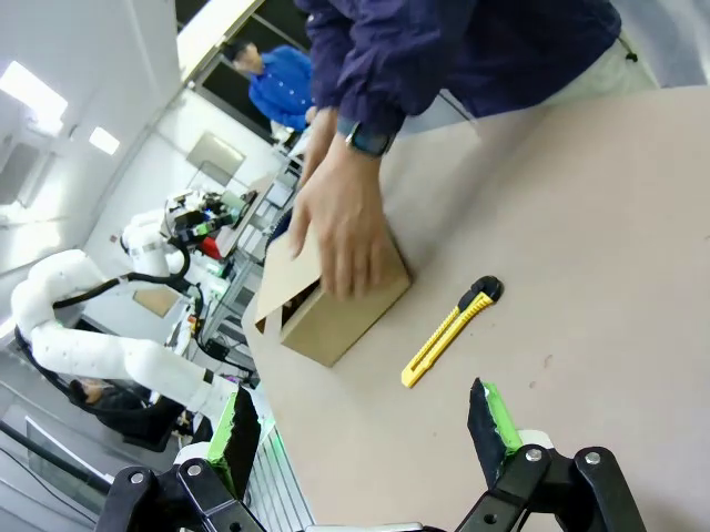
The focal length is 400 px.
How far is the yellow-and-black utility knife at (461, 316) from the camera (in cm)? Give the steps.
Actual size: about 14.8 cm
Endpoints: (400, 378), (498, 279)
Size in pixels = sqrt((498 - 400)^2 + (378 - 279)^2) = 139 px
Depth = focal length * actual size / size in pixels = 400 * 14.8 / 139 = 42.6 cm
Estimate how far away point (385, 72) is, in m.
0.386
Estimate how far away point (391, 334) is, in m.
0.503
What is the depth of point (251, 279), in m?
2.424
